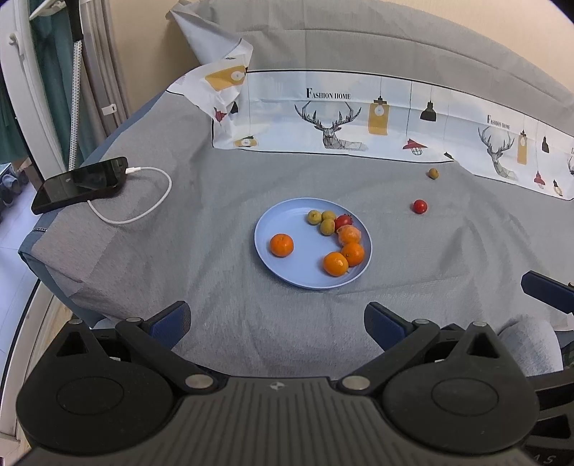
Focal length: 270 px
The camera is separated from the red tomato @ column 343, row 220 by forty-six centimetres.
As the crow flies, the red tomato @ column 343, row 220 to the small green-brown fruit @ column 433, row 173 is thirty-three centimetres.
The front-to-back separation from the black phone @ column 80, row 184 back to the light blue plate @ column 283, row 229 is eighteen centimetres.
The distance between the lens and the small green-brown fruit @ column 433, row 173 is fifty-eight centimetres.
